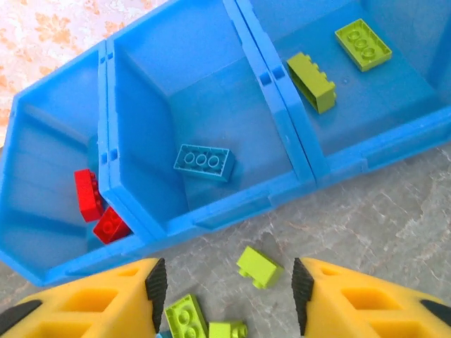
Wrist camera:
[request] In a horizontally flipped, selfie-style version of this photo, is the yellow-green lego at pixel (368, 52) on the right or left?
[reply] left
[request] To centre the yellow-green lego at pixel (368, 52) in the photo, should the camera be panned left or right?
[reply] right
